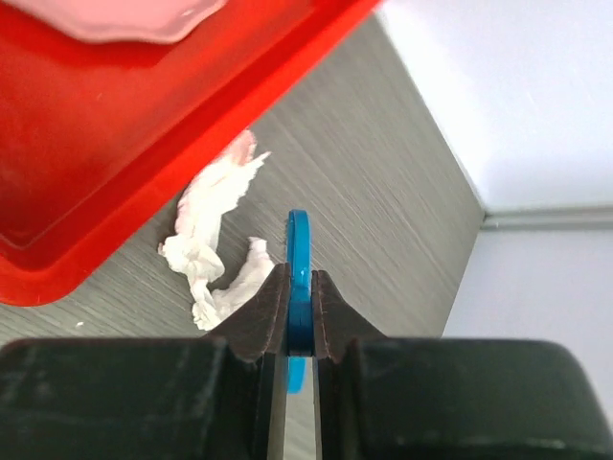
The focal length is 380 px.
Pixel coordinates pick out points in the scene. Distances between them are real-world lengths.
Straight-line distance, the spot at 259,269 to the spot at 242,287: 19 mm.
Of the pair the spot at 128,292 and the spot at 252,167, the one farther out is the spot at 252,167.
The scene depth at the spot at 259,269 is 300 mm.
A straight line from the spot at 566,119 to the spot at 354,287 would be 327 mm long.
Judging by eye, the spot at 115,289 is 233 mm from the camera.
Relative to the camera, the spot at 566,119 sits at a depth of 439 mm.
The z-distance from the camera to the spot at 242,287 is 292 mm.
In this image, the depth of the spot at 354,287 is roughly 377 mm.
